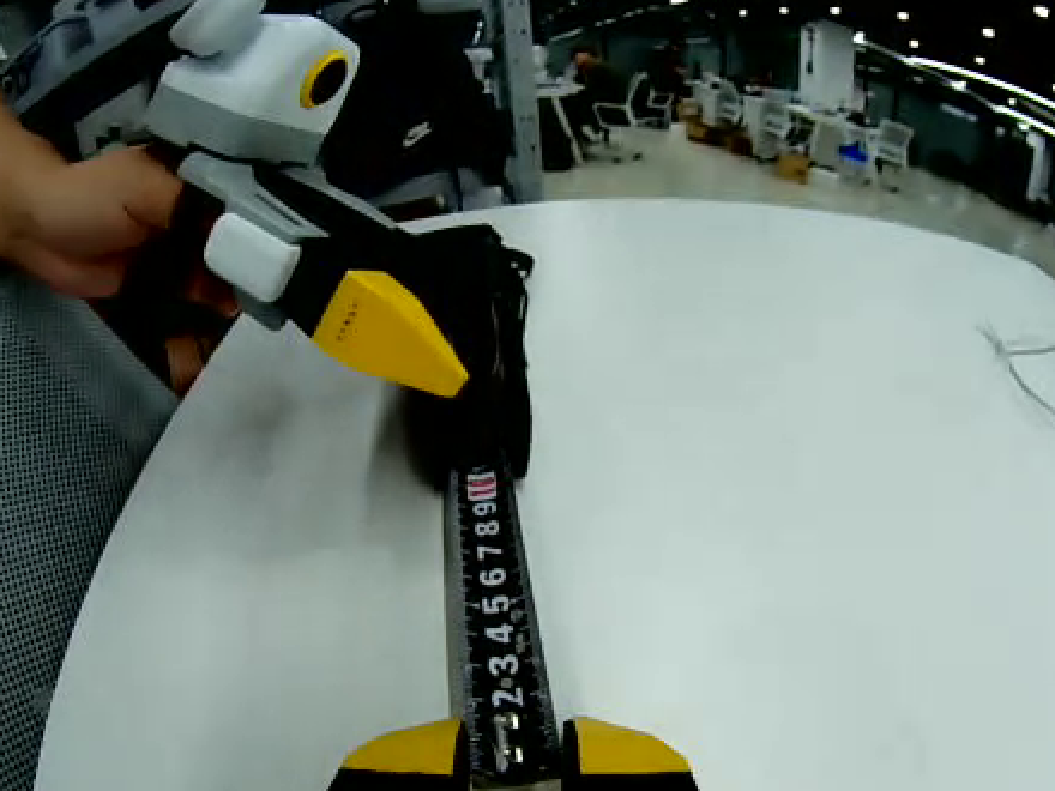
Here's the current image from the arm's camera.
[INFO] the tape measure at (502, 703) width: 0.9in
